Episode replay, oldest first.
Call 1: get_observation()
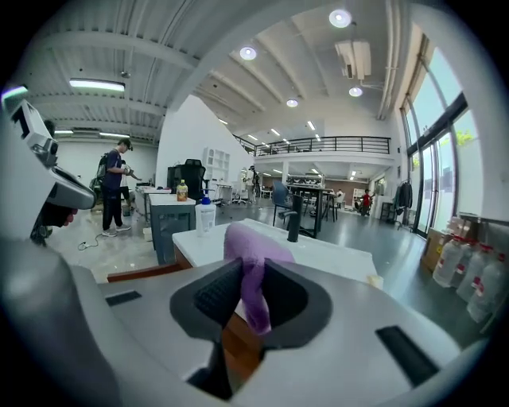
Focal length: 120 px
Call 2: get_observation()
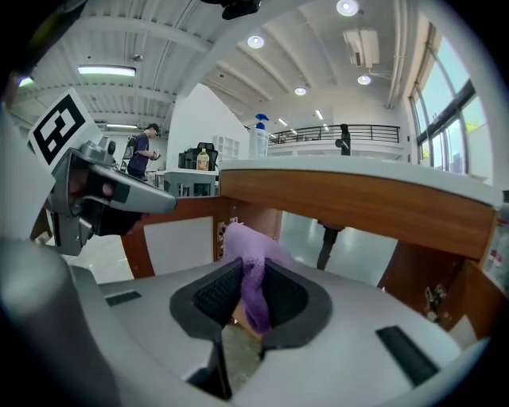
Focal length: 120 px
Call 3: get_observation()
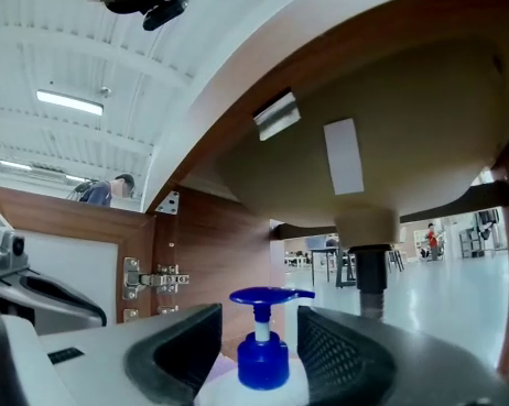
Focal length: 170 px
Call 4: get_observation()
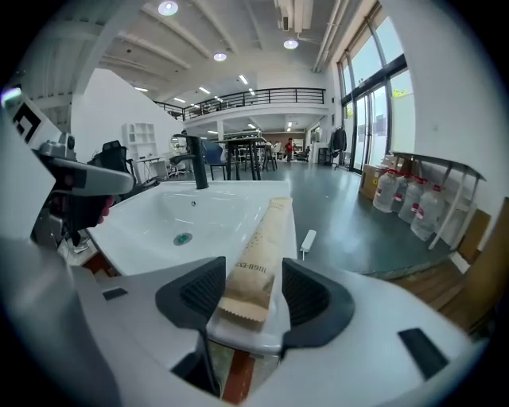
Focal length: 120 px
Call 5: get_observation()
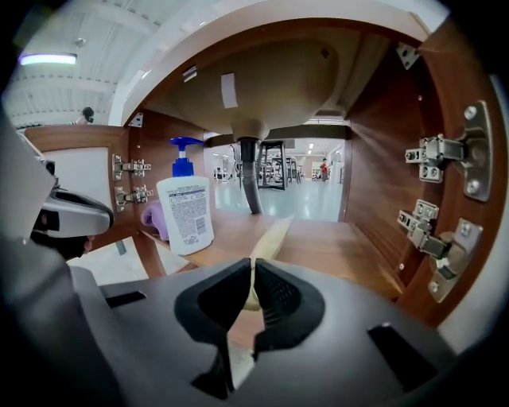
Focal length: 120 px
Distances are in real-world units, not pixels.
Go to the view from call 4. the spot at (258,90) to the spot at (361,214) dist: 6.53m
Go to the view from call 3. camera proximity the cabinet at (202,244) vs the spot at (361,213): the spot at (361,213)
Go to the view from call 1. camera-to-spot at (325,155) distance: 5.06m
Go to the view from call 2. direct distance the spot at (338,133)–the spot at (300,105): 3.08m
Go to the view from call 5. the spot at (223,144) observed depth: 0.48m
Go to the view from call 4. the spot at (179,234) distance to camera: 0.33m
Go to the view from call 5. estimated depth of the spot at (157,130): 0.28m
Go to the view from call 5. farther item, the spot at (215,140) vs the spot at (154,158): the spot at (215,140)
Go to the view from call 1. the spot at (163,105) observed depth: 2.13m
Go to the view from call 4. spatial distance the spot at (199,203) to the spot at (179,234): 0.11m
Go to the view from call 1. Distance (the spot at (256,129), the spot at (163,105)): 6.76m
